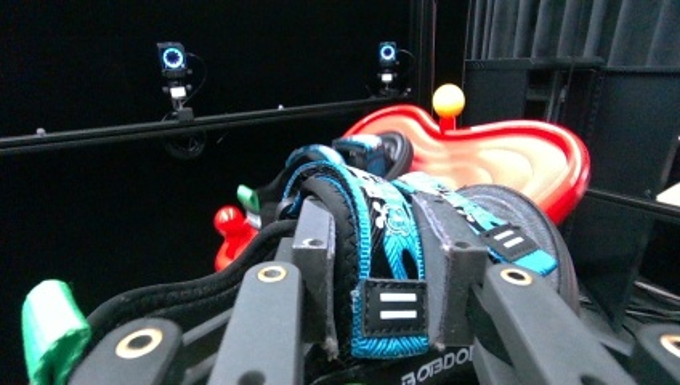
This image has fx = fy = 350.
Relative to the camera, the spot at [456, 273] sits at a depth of 7.6 cm.
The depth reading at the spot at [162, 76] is 111.9 cm.
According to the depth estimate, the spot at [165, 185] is 118.6 cm from the camera.
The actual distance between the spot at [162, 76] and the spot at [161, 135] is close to 20.1 cm.
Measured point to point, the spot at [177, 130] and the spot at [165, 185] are 20.6 cm apart.
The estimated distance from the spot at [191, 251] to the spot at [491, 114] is 130.1 cm.
